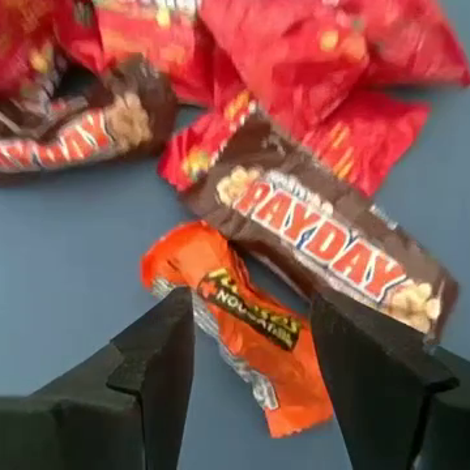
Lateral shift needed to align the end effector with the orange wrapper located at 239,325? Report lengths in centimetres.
Left by 0.2 centimetres

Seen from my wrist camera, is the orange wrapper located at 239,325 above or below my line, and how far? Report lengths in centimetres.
Down by 0.8 centimetres

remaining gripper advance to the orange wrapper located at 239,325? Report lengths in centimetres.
0.8 centimetres

